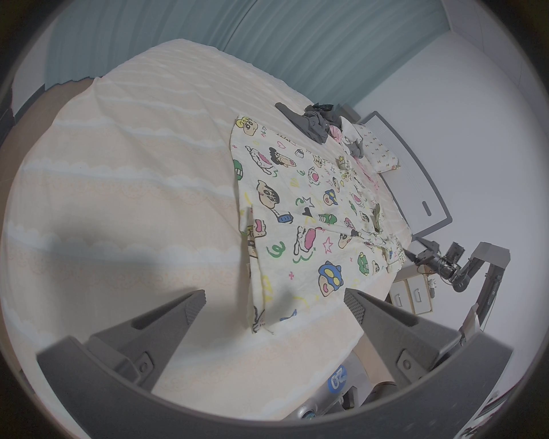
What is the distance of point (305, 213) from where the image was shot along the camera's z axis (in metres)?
0.212

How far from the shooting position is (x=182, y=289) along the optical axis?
97mm

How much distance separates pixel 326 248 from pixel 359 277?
3.78 inches

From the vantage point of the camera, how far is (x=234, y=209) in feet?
0.531

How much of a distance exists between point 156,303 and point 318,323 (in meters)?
0.165

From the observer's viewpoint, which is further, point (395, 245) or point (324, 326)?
point (395, 245)

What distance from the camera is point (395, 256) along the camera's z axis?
1.152 feet

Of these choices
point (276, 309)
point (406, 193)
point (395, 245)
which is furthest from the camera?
point (406, 193)

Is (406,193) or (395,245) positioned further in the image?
(406,193)

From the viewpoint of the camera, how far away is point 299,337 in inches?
5.06

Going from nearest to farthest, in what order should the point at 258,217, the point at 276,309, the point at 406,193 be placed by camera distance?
1. the point at 276,309
2. the point at 258,217
3. the point at 406,193

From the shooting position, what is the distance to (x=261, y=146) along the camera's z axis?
249 millimetres

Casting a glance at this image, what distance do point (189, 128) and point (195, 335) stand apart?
0.243m

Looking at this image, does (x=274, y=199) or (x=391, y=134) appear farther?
(x=391, y=134)

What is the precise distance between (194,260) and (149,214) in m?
0.057

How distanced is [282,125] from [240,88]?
0.186 metres

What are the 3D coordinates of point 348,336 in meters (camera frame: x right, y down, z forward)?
(0.109, 0.171, 0.166)

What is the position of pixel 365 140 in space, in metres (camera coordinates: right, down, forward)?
(0.941, -0.805, 1.256)

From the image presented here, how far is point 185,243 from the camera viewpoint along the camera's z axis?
115 mm

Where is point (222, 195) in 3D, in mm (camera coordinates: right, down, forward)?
(-58, -27, 160)

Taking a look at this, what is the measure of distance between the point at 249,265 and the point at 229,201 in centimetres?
7.4

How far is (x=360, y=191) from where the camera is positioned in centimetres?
50.1

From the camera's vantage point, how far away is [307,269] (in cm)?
15.6
